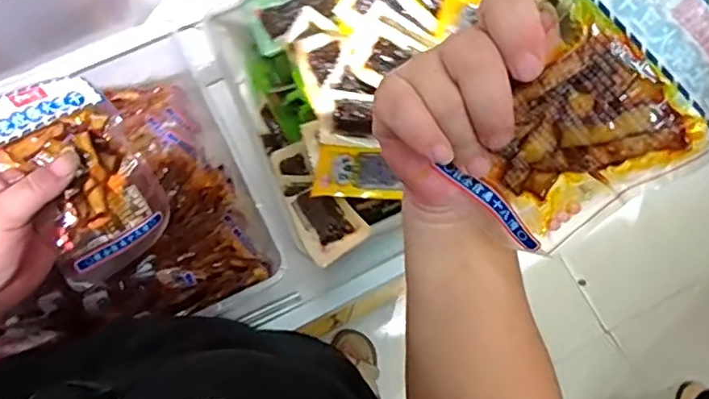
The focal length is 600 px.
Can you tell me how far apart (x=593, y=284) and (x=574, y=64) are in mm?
1303

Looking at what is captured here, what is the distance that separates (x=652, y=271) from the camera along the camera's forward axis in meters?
1.425

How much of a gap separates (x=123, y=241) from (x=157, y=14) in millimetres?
327

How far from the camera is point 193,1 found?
628mm

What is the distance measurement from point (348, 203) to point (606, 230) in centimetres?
108.2

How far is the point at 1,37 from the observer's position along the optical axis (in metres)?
0.520

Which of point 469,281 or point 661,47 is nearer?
point 661,47

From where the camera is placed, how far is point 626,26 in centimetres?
21.9

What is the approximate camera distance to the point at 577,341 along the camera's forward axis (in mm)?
1386

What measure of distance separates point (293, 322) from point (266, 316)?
3.0cm

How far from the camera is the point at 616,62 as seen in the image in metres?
0.223

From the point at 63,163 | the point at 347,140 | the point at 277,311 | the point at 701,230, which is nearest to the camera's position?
the point at 63,163

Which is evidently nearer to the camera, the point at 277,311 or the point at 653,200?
the point at 277,311

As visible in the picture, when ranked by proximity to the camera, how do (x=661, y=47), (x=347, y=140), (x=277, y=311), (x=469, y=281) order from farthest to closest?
(x=277, y=311) → (x=347, y=140) → (x=469, y=281) → (x=661, y=47)

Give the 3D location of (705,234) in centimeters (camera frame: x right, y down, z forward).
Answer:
(80.9, 8.2, 141.5)

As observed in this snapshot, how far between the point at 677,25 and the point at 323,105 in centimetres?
40.0

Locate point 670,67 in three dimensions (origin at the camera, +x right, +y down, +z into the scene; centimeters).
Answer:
(11.4, -4.8, 21.9)

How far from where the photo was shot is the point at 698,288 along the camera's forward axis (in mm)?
1410

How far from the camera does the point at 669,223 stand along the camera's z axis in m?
1.432

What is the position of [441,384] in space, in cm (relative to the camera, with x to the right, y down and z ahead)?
(4.8, 10.3, 33.7)

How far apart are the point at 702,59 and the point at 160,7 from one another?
0.551 metres

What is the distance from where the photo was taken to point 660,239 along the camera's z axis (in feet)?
4.701

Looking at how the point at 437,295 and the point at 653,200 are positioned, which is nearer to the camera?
the point at 437,295
